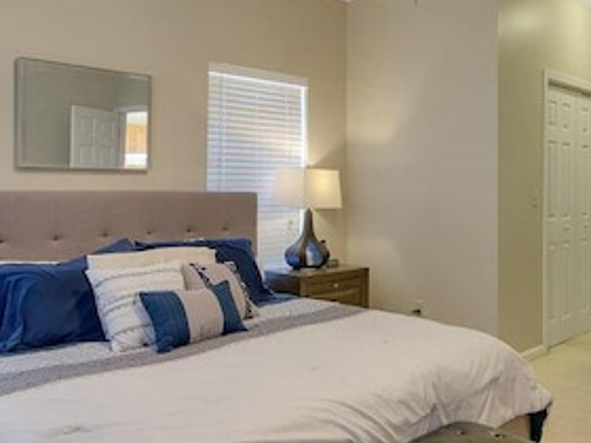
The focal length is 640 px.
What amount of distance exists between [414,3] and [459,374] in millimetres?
3142

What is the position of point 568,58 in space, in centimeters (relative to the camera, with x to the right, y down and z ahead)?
(221, -132, 487)

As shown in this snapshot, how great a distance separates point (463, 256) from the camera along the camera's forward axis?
4.36 metres

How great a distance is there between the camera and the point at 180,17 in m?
4.18

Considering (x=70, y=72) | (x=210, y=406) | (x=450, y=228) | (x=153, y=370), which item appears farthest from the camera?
(x=450, y=228)

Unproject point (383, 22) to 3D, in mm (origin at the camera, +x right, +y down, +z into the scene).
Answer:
(689, -1548, 4849)

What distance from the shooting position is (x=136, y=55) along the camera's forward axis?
158 inches

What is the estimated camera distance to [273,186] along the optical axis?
459 centimetres

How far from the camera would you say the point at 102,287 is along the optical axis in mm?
2912

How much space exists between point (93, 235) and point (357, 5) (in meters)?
2.75

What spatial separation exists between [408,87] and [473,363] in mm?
2703

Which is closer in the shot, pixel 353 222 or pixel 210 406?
pixel 210 406

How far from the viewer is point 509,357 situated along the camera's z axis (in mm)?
2629

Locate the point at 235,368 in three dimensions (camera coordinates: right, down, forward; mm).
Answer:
(-198, 514, 2344)

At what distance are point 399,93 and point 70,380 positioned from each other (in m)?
3.24

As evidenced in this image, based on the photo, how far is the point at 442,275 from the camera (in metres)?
4.50

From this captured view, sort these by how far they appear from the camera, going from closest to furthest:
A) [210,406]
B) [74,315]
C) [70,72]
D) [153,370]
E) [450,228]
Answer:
[210,406], [153,370], [74,315], [70,72], [450,228]

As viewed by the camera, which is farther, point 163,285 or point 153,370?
point 163,285

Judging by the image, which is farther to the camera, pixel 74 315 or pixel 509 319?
pixel 509 319

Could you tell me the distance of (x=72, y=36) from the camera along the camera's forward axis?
148 inches

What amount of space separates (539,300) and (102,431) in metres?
3.59

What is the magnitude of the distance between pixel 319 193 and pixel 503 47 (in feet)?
5.32

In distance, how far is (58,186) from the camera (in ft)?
12.4
